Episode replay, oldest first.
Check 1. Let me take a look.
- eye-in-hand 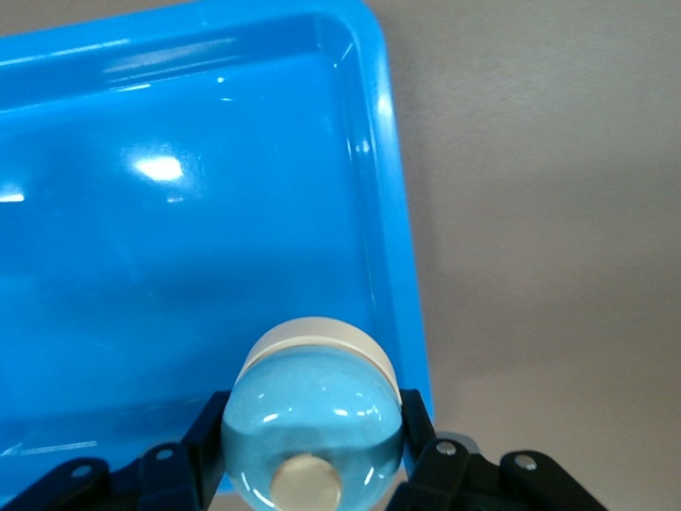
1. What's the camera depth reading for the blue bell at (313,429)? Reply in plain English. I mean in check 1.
The blue bell at (313,429) sits about 4.6 inches away.
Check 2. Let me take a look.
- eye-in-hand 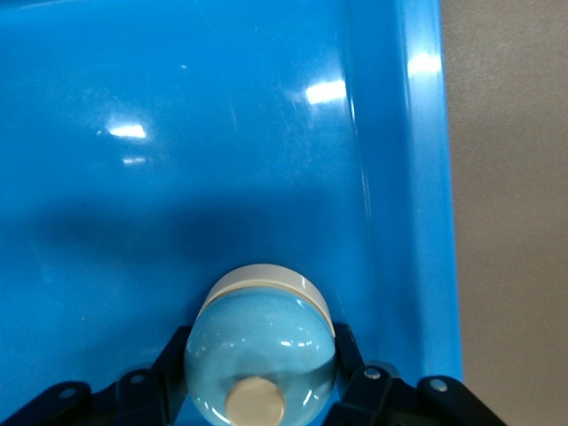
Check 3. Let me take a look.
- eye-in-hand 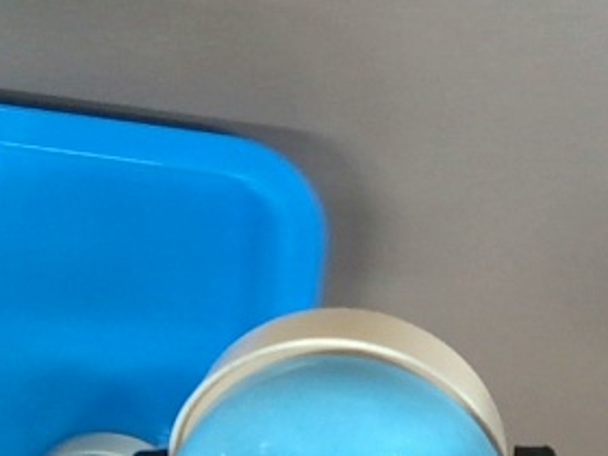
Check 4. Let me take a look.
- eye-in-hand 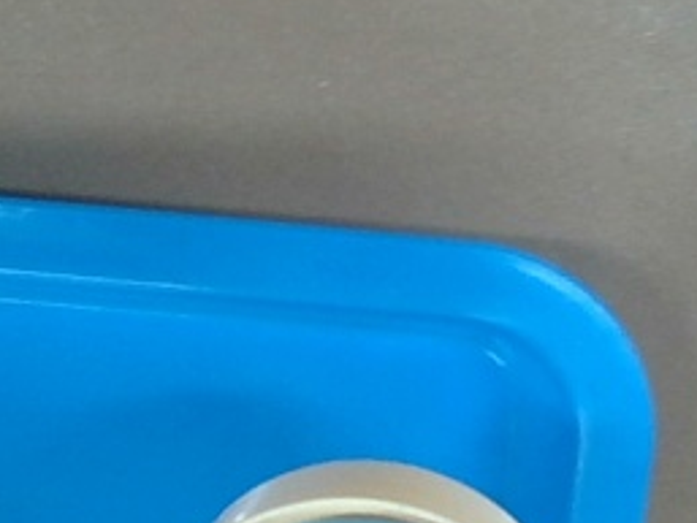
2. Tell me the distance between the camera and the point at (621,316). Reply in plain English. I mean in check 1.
9.7 inches or so.
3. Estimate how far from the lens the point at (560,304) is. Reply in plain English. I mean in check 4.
The point at (560,304) sits about 7.2 inches away.
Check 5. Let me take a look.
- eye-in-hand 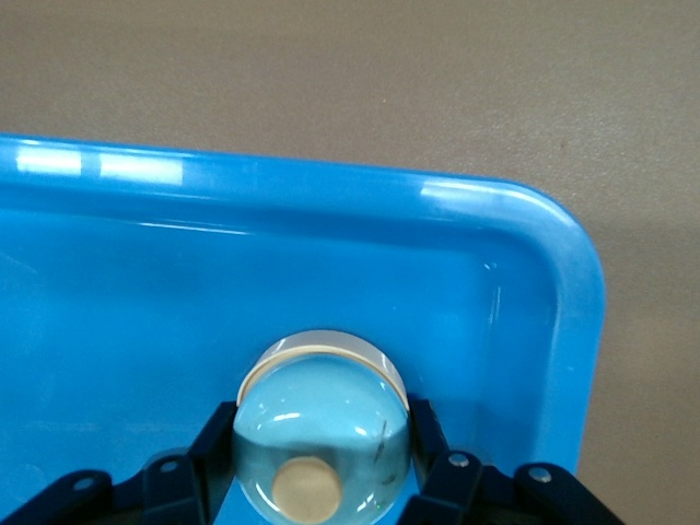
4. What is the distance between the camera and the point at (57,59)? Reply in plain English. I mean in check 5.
5.7 inches from the camera.
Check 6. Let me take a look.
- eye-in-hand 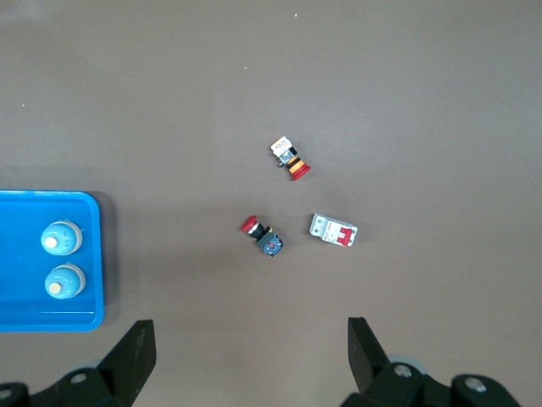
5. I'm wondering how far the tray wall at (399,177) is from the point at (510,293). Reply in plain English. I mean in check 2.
I get 3.3 inches.
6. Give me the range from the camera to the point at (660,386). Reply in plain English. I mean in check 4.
Estimated at 8.5 inches.
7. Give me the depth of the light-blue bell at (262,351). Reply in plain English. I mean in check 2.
The camera is 4.6 inches from the light-blue bell at (262,351).
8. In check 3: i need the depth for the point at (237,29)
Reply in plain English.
It's about 12.0 inches away.
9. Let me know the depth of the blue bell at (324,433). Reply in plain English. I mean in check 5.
4.6 inches from the camera.
